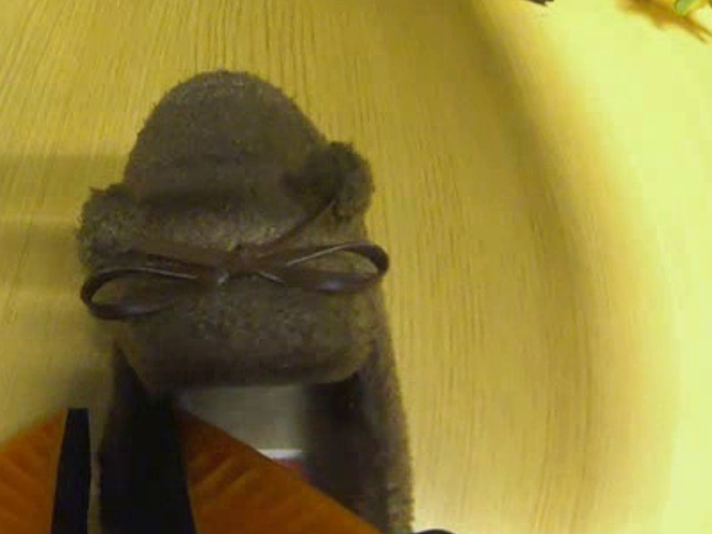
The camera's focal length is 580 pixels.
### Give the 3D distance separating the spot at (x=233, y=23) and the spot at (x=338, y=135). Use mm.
Around 89 millimeters, point to point.

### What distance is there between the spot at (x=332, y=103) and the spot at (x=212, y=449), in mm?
Close to 181 millimeters.

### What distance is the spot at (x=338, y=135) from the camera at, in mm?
242 millimeters from the camera.

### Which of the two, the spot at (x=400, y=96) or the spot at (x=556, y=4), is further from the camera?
My answer is the spot at (x=556, y=4).

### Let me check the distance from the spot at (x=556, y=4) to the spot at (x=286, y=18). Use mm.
My estimate is 185 millimeters.

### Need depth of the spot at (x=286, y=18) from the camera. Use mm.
Depth: 266 millimeters.

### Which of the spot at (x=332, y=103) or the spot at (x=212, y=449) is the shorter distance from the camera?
I'd say the spot at (x=212, y=449).

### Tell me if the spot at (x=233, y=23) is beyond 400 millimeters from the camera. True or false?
false

